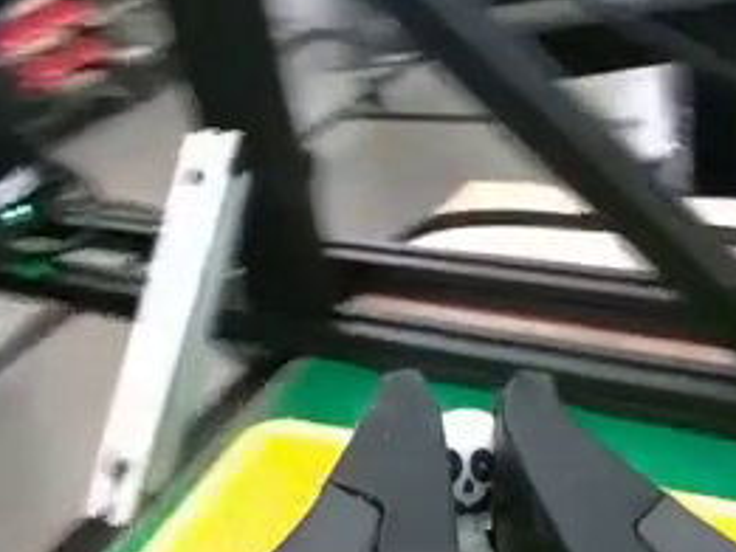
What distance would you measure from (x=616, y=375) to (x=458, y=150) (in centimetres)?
189.0

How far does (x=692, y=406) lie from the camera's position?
0.298m

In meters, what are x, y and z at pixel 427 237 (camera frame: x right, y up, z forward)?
(0.028, 0.018, 0.429)

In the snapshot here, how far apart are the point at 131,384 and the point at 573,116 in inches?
7.28

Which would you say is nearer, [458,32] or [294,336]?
[458,32]

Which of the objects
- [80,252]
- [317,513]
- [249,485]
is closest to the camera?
[317,513]

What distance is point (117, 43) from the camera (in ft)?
9.540

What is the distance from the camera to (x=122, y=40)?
114.73 inches

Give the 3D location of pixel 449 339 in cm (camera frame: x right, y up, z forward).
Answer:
(3.2, -2.4, 35.1)

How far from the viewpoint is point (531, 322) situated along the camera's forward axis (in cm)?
35.5

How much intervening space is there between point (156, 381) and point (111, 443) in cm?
2.8

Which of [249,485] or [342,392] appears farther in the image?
[342,392]

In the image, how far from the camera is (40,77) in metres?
2.835

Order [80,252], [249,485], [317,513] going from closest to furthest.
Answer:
[317,513], [249,485], [80,252]

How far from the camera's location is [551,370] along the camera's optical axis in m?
0.322

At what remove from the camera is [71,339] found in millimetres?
2099

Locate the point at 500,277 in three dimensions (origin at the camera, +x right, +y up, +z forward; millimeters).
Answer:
(54, -1, 371)

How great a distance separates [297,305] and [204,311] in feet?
0.149

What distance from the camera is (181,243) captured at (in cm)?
34.2

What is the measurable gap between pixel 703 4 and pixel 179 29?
1.152ft

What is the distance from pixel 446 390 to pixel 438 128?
6.645 feet

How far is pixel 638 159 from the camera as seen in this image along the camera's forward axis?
268mm
